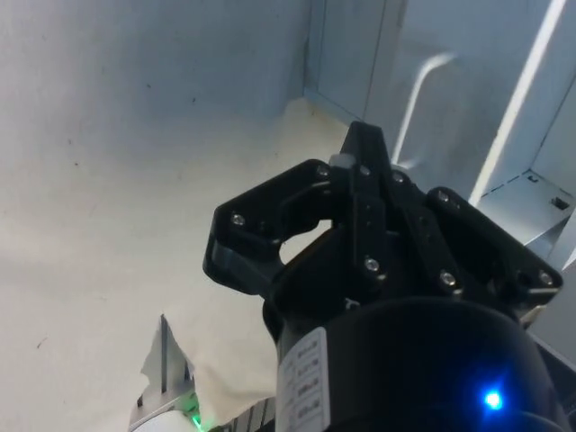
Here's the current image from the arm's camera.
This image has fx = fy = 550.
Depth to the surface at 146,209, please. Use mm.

Estimated at 595 mm.

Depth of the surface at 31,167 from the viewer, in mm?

The surface at 31,167 sits about 475 mm away.

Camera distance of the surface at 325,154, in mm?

Looks like 754 mm.

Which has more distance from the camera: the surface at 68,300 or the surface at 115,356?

Farther: the surface at 115,356

